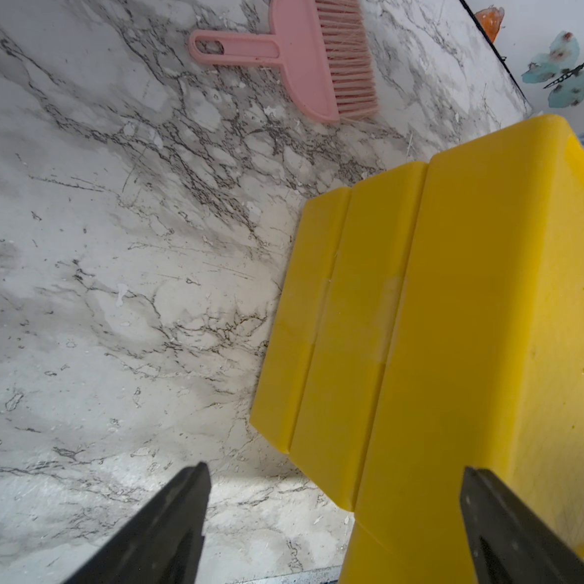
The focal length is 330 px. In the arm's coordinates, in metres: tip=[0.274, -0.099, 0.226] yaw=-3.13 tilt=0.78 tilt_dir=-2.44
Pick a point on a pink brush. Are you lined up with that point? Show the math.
Pink brush: pixel (317, 42)
Going straight down, the gripper lands at: (169, 360)
Offset right in the picture ≈ 0.126 m
Offset up in the picture ≈ 0.275 m
Picture right, in the arm's axes = (cos(yaw), sin(yaw)) = (cos(-3.13), sin(-3.13)) = (-1.000, -0.012)
Picture up, in the arm's axes = (-sin(yaw), cos(yaw)) = (0.012, -1.000)
Move = offset right × picture right + offset up × picture up = 0.126 × (-1.000, -0.012) + 0.275 × (0.012, -1.000) = (-0.123, -0.277) m
Goal = tip + move = (0.274, -0.099) + (-0.123, -0.277) = (0.151, -0.376) m
Distance to move = √((-0.123)² + (-0.277)²) = 0.303 m
Lined up (within 0.02 m)? 0.303 ≥ 0.02, so no
